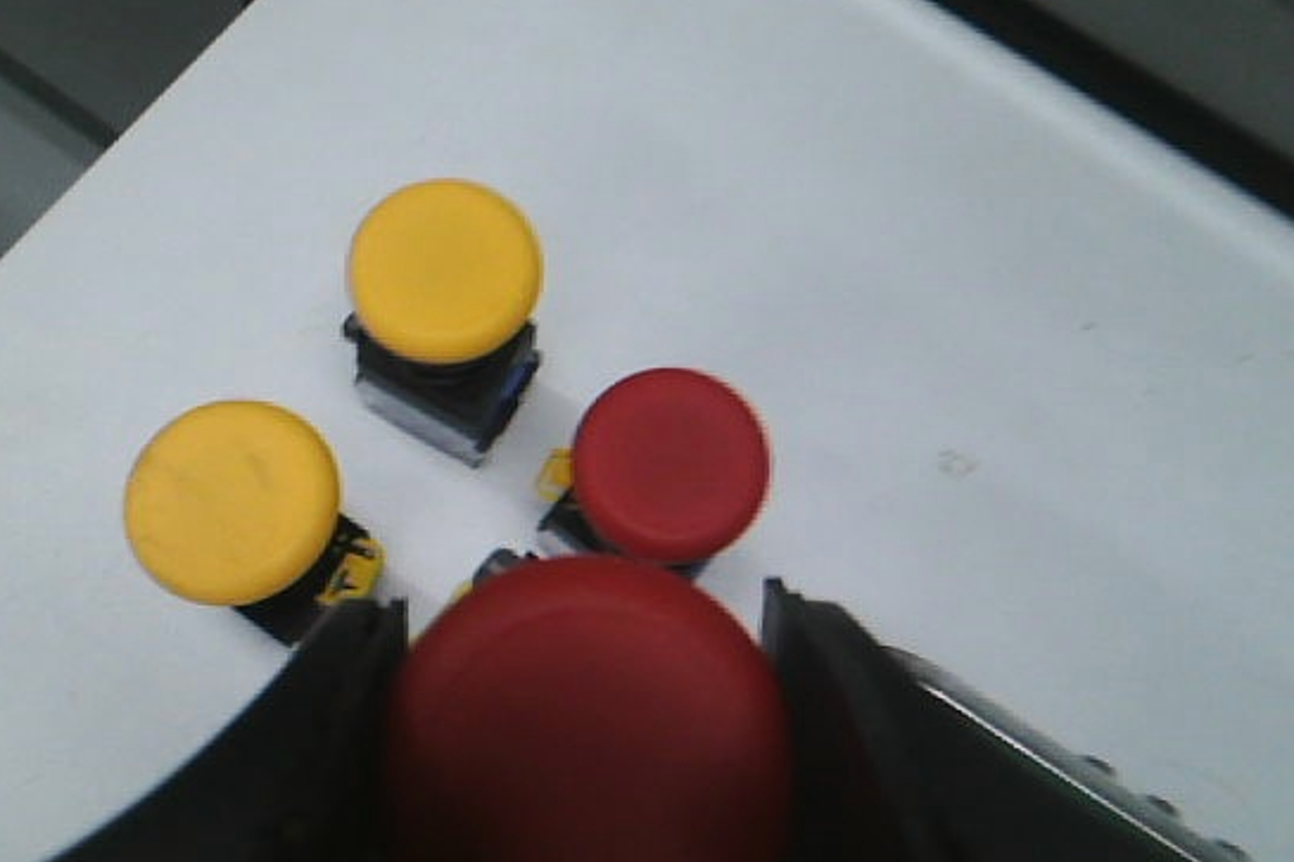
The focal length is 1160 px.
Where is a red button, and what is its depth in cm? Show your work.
Position in the image: (590, 780)
Endpoints: (381, 786), (789, 786)
Span in the image = 789 - 381 = 408 px
Physical span ~ 3.7 cm
Distance = focal length * physical span / span in the image = 1160 * 3.7 / 408 = 10.5 cm
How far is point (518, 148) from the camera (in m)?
0.327
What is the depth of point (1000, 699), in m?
0.286
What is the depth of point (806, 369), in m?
0.311
